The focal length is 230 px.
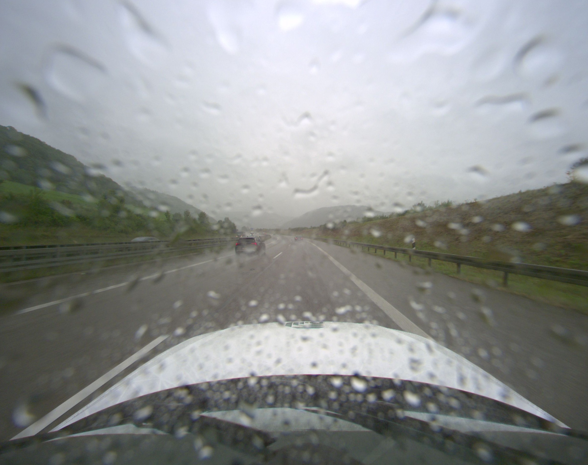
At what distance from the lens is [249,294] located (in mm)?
6221

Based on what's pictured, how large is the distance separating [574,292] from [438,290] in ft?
14.8

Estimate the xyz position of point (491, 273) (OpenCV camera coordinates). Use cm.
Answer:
(827, 167, 936)

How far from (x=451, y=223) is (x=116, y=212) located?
5652cm

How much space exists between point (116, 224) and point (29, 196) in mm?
13776

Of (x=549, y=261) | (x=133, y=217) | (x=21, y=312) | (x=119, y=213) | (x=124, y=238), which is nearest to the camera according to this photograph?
(x=21, y=312)

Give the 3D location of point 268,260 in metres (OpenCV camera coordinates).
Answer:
(-1.59, 1.75, 14.46)

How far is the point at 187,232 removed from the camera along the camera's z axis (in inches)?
2762

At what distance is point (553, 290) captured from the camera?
20.5 ft

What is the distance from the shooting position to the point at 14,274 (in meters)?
8.51

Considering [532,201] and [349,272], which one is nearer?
[349,272]

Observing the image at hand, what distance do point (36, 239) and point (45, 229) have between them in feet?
11.3

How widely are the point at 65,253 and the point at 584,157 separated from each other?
2913cm

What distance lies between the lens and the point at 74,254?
12.4 metres

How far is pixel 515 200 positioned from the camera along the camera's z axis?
16.3m

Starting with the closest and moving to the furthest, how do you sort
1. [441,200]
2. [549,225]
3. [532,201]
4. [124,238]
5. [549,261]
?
1. [549,261]
2. [549,225]
3. [532,201]
4. [441,200]
5. [124,238]

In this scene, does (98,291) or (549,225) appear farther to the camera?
(549,225)

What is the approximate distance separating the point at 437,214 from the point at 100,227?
171ft

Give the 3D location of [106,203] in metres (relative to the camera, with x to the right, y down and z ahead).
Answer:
(-36.02, -5.45, 45.71)

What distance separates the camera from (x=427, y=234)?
836 inches

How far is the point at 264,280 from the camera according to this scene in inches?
318

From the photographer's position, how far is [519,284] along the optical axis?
6.96 meters

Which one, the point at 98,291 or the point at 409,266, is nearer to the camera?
the point at 98,291
